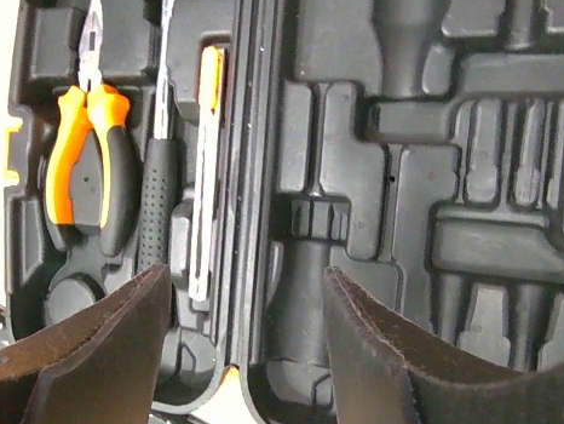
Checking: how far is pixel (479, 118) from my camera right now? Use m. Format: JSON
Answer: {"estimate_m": 0.195}
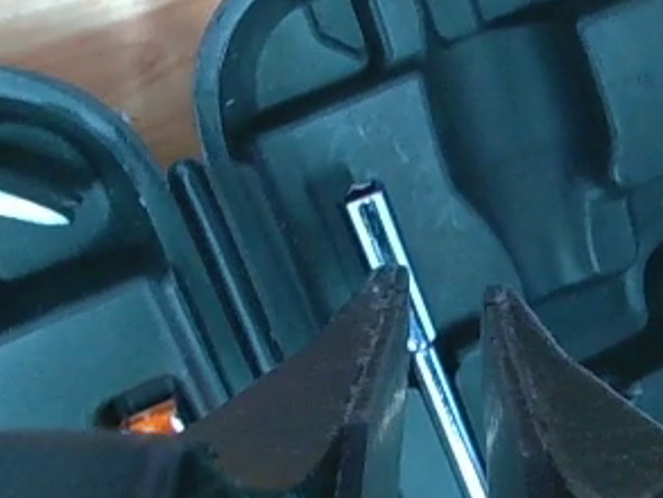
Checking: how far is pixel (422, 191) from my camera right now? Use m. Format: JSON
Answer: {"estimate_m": 0.182}
